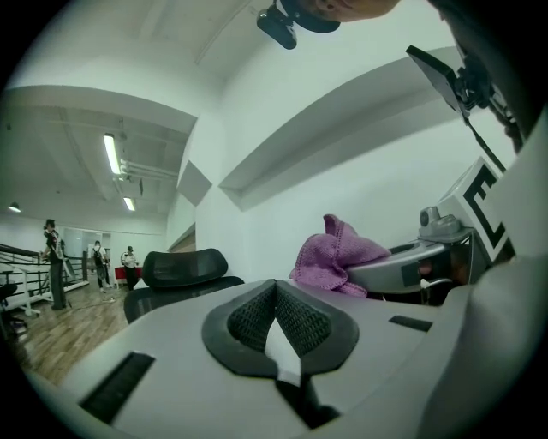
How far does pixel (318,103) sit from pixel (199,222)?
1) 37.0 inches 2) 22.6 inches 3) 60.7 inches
1

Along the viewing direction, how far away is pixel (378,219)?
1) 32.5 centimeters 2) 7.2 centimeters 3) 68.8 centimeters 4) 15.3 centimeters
1

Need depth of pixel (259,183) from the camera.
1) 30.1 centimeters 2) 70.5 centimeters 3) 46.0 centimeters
2

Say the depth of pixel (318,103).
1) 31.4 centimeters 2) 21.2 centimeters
1

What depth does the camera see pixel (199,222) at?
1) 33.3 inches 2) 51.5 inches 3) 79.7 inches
1

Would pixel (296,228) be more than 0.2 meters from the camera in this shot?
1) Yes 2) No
1

